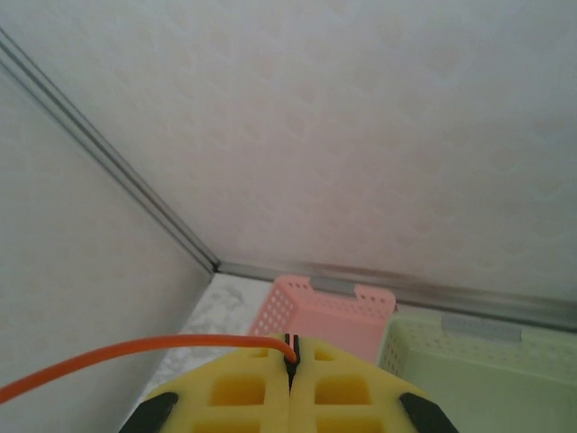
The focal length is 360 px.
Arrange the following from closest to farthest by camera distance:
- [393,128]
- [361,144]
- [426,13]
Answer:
[426,13] → [393,128] → [361,144]

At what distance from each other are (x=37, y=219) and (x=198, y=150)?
31.0 cm

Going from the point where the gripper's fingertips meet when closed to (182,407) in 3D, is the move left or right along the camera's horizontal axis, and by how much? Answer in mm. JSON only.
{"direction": "left", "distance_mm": 18}

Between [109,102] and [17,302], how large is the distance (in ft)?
1.156

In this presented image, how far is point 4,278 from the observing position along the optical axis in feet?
1.806

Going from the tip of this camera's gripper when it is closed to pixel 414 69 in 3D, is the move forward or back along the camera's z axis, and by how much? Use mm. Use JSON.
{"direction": "forward", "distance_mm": 192}

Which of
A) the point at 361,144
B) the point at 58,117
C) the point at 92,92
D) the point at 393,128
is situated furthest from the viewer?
the point at 58,117

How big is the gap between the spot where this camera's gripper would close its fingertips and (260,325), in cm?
49.4

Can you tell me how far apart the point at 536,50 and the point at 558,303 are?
1.133 ft

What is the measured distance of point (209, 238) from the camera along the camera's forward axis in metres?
0.783

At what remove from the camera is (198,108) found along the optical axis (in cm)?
44.2

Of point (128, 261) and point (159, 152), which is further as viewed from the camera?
point (128, 261)

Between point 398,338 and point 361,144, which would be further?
point 398,338

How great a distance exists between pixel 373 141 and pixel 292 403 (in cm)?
33.2

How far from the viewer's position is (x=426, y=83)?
0.290 m

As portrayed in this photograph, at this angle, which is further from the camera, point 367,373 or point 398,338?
point 398,338

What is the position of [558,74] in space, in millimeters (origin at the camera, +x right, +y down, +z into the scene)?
(188, -101, 246)

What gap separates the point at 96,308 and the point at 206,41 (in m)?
0.545

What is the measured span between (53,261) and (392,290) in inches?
22.70

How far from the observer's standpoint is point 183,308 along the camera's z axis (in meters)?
0.823

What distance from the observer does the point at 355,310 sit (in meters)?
0.552

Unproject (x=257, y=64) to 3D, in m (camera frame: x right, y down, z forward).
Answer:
(-0.031, -0.152, 0.347)

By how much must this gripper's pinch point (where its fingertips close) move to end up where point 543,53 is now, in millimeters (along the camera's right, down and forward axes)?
(173, -148, 147)

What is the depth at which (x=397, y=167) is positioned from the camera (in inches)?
14.85

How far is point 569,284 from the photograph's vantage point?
413 millimetres

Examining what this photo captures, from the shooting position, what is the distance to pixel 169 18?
0.349 m

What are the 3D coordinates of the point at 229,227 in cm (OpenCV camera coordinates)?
(-11.5, 1.6, 69.2)
